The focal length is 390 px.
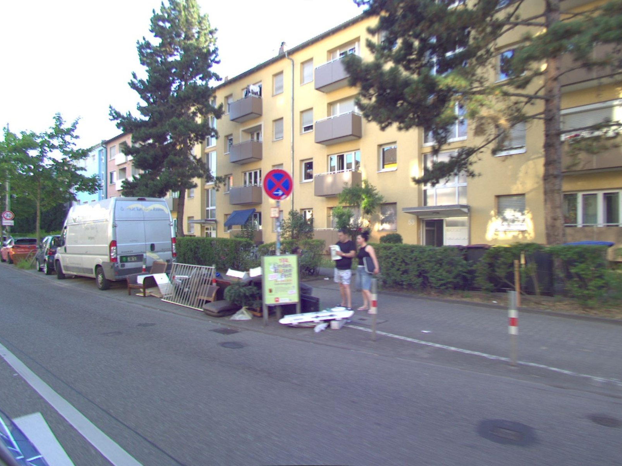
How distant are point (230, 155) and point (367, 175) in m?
10.9

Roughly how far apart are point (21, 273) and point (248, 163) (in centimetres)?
1355

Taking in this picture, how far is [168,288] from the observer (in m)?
10.2

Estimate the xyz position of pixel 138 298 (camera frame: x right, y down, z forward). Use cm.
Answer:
(-457, 168, 1027)

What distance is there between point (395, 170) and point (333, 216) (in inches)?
180

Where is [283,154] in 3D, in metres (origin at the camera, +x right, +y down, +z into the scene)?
(-1.61, -4.59, 23.25)

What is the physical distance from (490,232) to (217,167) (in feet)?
65.0

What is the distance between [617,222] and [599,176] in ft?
5.19

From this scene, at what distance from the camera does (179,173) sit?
21.3m

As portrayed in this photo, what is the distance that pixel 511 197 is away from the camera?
573 inches

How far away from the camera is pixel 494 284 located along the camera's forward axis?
8.00m

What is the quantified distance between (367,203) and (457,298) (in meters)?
8.66

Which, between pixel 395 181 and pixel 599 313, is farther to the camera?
pixel 395 181

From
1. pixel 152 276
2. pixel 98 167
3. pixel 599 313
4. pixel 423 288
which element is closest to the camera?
pixel 599 313

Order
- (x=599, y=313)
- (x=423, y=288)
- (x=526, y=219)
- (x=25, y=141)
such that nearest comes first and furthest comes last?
(x=599, y=313) < (x=423, y=288) < (x=526, y=219) < (x=25, y=141)

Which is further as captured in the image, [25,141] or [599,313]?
[25,141]

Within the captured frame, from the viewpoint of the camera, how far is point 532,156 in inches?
546

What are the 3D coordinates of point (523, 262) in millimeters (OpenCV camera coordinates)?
(4147, 564, 7584)

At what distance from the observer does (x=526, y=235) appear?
46.0 ft

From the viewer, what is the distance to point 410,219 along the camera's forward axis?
17.3 meters

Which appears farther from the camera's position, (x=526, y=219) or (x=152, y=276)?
(x=526, y=219)

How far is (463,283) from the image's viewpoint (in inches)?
339

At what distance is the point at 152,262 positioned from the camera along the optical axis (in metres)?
11.8
